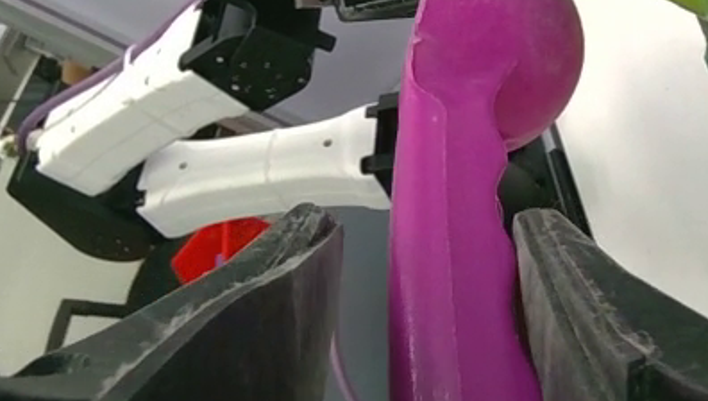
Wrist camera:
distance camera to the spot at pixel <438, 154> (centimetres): 14.0
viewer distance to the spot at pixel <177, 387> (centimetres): 6.0
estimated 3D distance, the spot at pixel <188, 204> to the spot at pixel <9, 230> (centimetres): 255.4
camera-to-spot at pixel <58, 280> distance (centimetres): 289.2
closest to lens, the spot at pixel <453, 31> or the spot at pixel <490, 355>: spot at pixel <490, 355>
